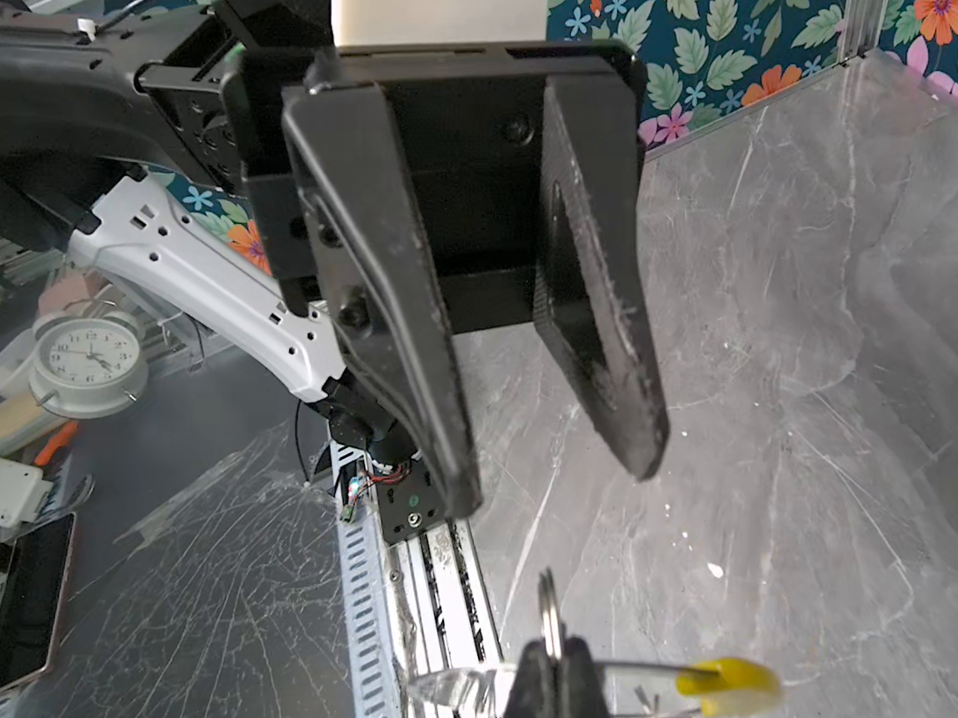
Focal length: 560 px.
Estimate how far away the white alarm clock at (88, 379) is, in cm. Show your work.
Actual span ≈ 11.8 cm
Endpoints: (83, 317), (92, 417)
Span in the image = √((92 − 83)² + (417 − 317)²) = 100 px
Depth = focal length × actual span ÷ span in the image = 560 × 11.8 ÷ 100 = 66.1 cm
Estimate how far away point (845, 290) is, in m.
0.58
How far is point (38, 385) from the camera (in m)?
0.65
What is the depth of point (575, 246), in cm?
11.7
